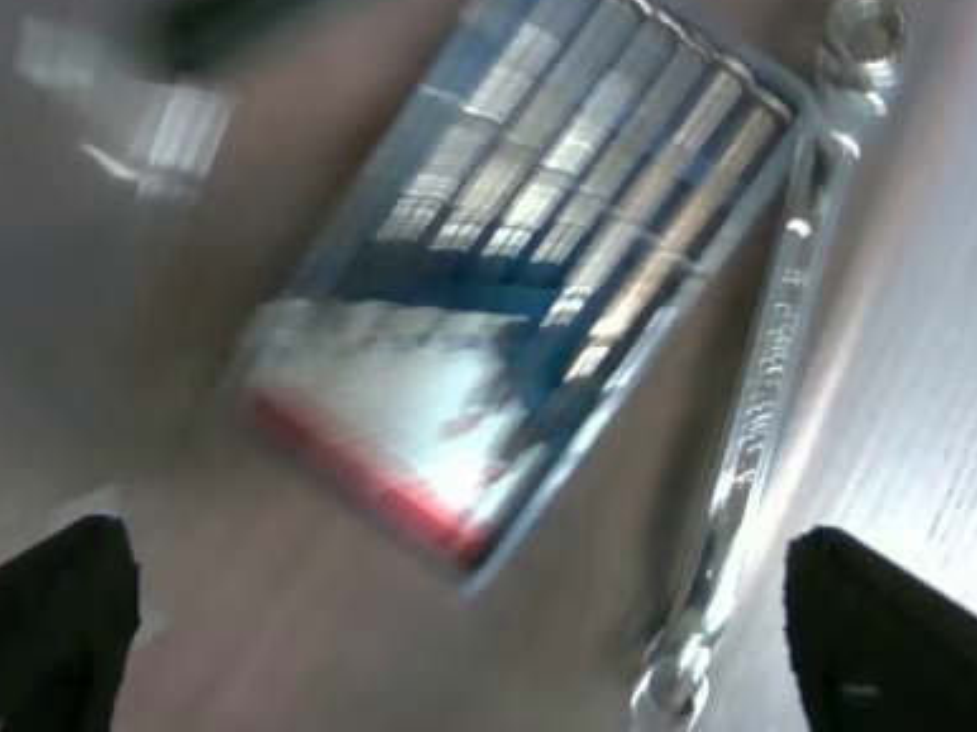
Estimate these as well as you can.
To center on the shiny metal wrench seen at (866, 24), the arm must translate right.
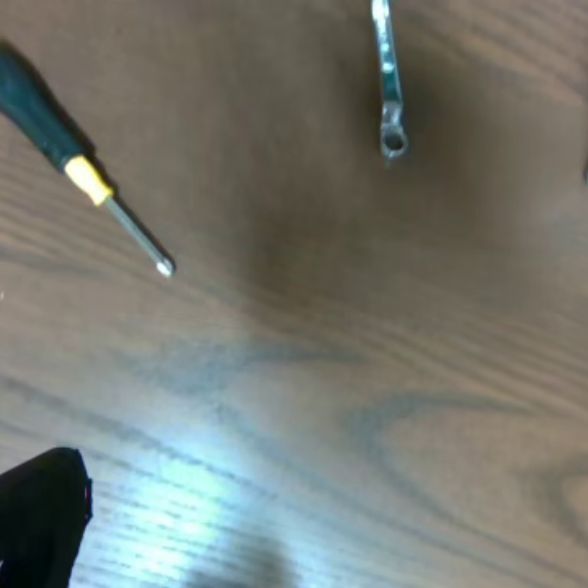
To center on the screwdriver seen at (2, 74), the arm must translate left.
